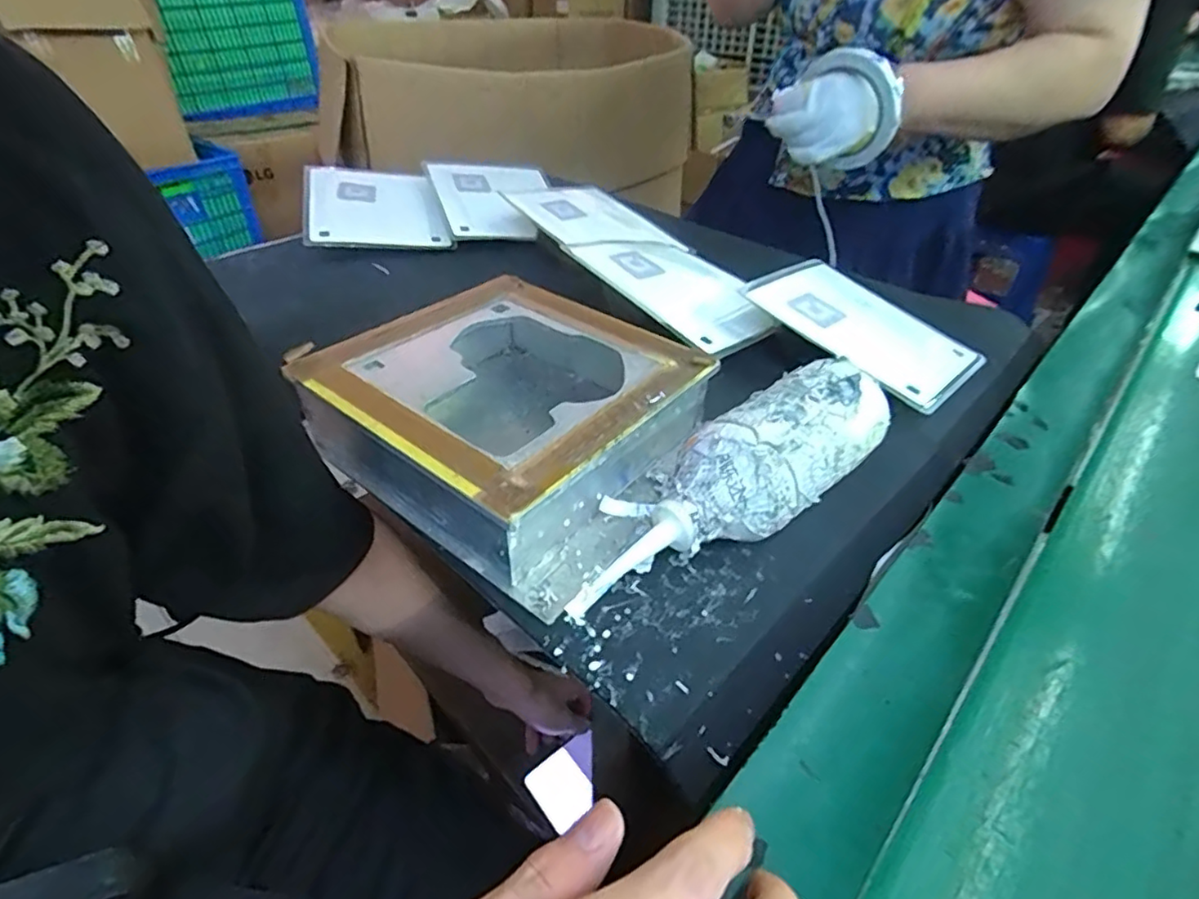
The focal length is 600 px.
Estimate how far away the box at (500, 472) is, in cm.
40.9
